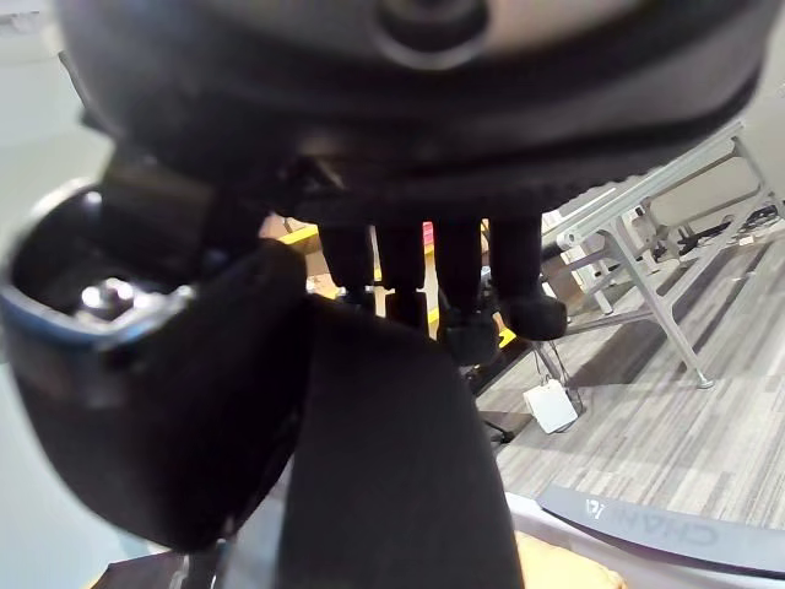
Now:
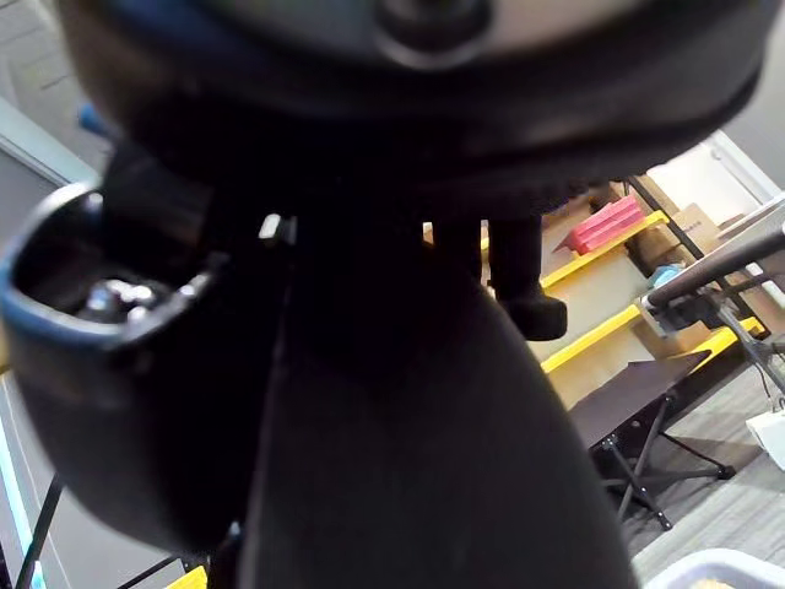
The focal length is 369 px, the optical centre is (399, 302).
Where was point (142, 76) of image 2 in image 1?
on the gripper
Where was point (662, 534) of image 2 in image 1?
hidden
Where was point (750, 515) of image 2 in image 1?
[522, 470]
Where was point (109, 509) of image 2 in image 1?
on the gripper
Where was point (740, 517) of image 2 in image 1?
[515, 471]
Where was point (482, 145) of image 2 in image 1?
on the gripper
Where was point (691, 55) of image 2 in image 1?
on the gripper
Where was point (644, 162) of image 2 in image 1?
on the gripper
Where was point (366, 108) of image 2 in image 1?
on the gripper
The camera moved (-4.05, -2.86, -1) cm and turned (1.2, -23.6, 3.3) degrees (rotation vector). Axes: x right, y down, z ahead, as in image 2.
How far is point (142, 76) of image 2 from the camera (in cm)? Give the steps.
Same point in image 1: it moves with the camera, so can't triangulate
Estimated depth ≈ 4.4 cm
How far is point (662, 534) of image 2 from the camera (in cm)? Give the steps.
Same point in image 1: hidden, so can't triangulate
Estimated depth ≈ 131.3 cm
